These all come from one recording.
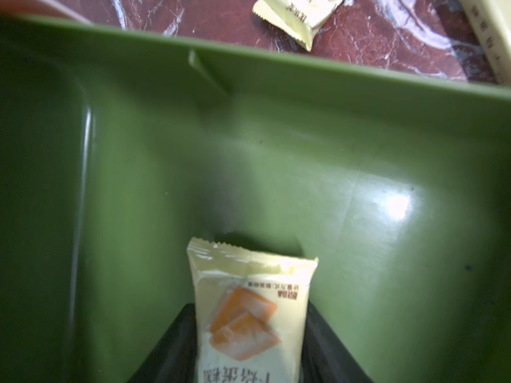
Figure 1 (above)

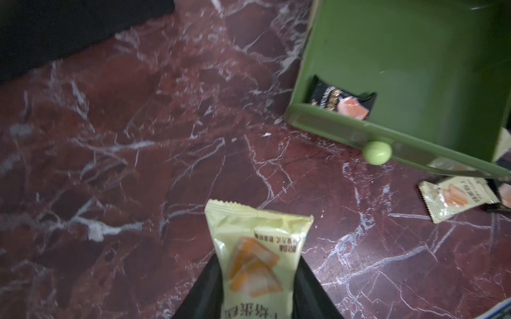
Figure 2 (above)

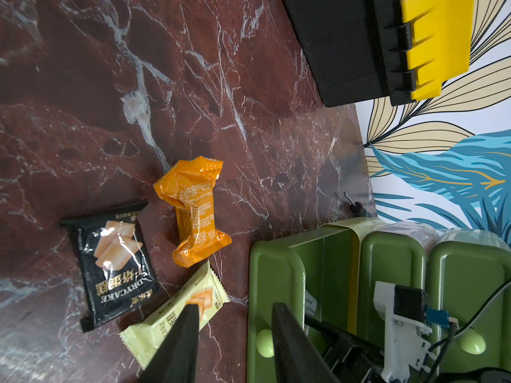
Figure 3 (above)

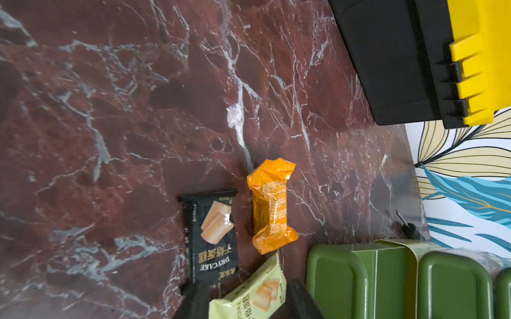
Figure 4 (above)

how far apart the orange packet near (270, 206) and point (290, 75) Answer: Roughly 0.155 m
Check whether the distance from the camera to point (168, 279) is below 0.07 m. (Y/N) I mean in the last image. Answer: N
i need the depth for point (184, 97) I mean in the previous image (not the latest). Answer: Roughly 0.189 m
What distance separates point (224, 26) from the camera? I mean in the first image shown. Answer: Roughly 0.172 m
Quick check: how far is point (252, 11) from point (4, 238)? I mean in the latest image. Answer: Roughly 0.262 m
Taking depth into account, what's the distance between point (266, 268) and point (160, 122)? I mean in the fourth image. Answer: Roughly 0.160 m
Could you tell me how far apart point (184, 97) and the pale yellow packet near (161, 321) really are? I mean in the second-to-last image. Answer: Roughly 0.178 m
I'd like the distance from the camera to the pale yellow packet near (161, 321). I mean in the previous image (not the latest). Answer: Roughly 0.163 m
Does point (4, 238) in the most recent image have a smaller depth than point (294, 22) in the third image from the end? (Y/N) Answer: Y
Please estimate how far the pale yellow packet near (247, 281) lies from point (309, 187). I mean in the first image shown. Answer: Roughly 0.042 m
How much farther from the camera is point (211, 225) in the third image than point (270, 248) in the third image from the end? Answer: 0.105 m
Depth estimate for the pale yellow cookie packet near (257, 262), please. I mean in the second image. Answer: Roughly 0.086 m
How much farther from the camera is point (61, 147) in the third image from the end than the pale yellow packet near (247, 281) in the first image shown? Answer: 0.172 m
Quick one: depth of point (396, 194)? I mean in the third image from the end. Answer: Roughly 0.254 m
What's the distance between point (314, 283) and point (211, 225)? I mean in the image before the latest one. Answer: Roughly 0.273 m
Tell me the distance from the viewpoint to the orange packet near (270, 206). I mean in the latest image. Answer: Roughly 0.223 m
